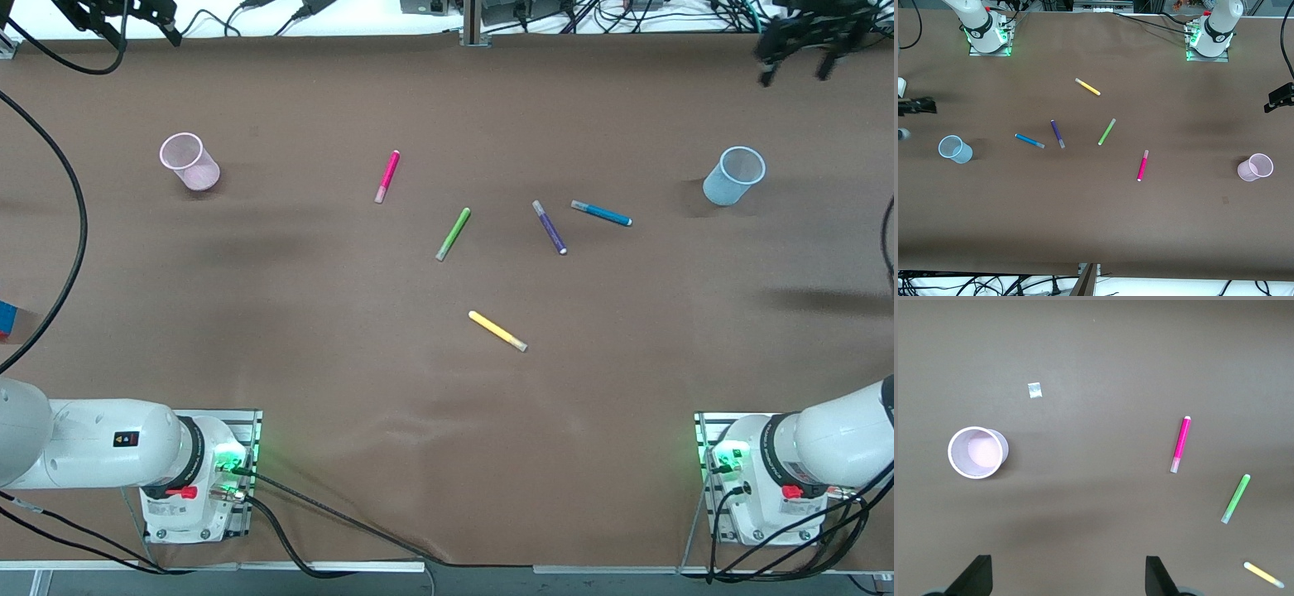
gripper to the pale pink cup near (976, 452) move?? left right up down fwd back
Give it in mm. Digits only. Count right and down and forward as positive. -209, -53, +361
